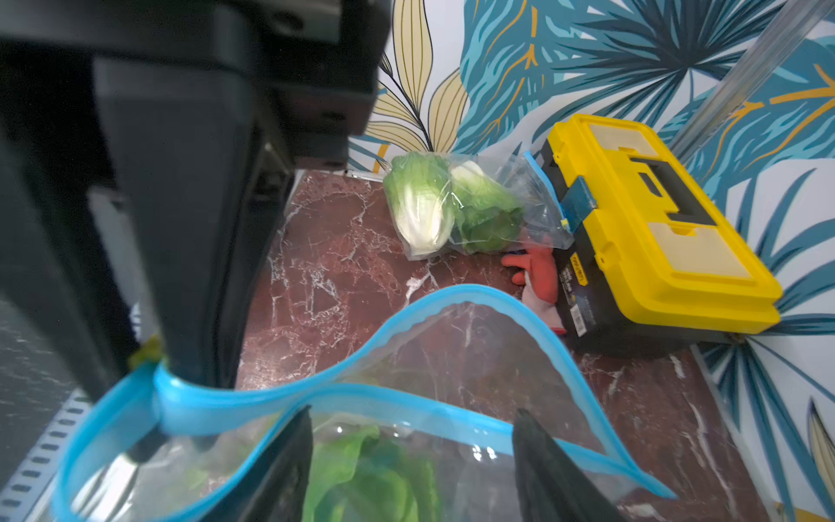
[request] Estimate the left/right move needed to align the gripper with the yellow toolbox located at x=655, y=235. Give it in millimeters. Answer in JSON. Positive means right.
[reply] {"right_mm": 287}
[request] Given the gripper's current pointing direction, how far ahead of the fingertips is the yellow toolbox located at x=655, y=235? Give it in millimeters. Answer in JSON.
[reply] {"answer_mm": 260}
